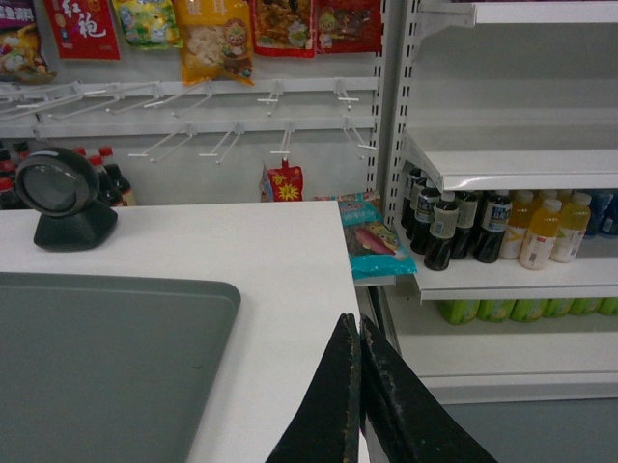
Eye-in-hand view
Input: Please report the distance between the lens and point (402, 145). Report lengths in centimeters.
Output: It's about 106.5 cm away.
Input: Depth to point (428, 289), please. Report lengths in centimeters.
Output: Approximately 93.3 cm.
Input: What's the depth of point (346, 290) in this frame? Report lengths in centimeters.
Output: Close to 46.1 cm.
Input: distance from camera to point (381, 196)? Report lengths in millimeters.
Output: Around 1176 mm.
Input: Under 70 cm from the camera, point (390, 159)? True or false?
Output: False
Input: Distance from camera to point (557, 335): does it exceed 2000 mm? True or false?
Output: False
